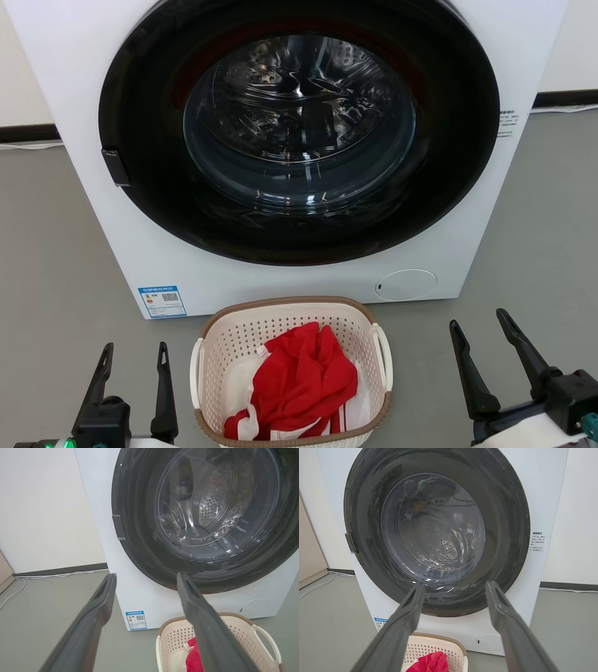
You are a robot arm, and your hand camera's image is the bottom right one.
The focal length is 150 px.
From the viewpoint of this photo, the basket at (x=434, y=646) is 19 in away.
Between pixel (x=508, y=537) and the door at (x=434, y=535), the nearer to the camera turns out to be pixel (x=508, y=537).
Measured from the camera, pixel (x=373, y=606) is 22 in away.
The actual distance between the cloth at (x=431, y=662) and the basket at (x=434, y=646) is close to 2 in.
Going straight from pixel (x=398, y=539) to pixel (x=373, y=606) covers 11 in.
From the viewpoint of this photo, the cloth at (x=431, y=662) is 18 in away.
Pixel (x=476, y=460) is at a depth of 12 in.
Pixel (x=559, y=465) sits 12 in from the camera.
